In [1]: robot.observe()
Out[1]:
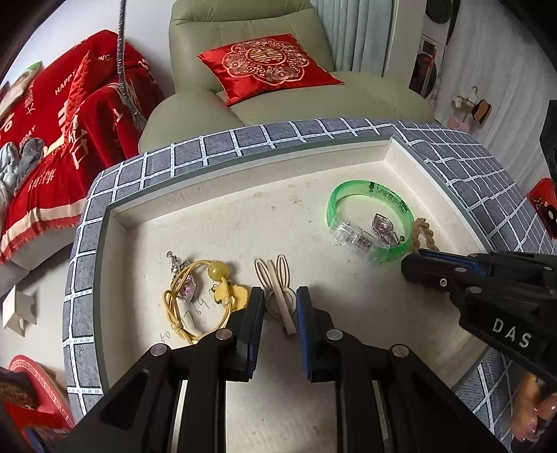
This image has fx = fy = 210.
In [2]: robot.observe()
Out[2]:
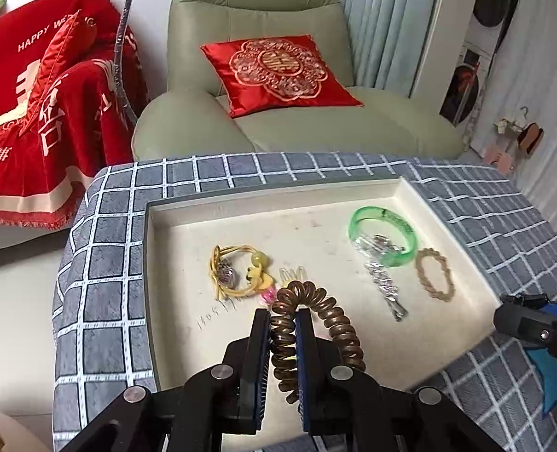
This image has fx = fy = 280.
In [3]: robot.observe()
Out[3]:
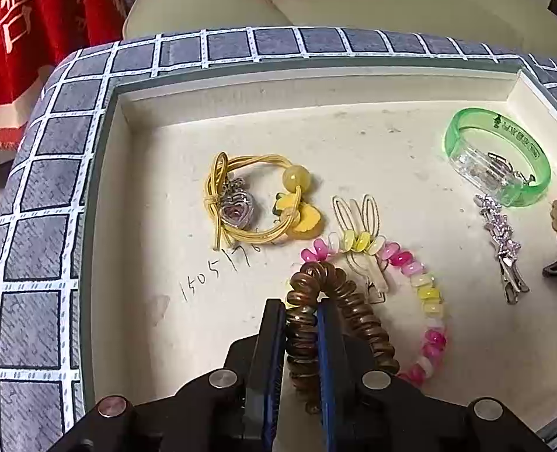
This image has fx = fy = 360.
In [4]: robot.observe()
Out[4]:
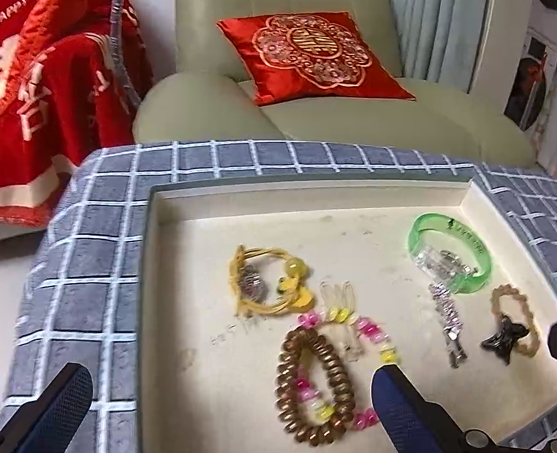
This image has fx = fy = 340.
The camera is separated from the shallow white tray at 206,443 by 13.4 centimetres.
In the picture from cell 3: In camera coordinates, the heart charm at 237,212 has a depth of 16.2 centimetres.
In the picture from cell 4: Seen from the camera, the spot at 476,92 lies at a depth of 104.3 centimetres.
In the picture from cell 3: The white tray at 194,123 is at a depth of 20.5 centimetres.
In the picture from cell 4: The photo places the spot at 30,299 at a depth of 18.1 centimetres.
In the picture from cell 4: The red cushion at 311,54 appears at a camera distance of 76.5 centimetres.
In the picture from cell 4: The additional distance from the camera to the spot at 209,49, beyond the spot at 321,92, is 15.8 centimetres.
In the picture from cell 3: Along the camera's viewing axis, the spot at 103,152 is 15.3 centimetres out.
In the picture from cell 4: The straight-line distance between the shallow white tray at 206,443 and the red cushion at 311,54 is 83.4 centimetres.
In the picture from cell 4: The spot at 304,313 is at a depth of 19.5 centimetres.
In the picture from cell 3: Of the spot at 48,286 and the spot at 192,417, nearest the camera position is the spot at 192,417.
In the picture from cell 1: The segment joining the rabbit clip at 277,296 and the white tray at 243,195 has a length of 9.3 centimetres.
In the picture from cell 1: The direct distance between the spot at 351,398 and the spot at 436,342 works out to 11.5 centimetres.
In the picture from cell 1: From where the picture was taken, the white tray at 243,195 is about 18.1 centimetres away.
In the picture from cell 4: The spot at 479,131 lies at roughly 72.3 centimetres from the camera.
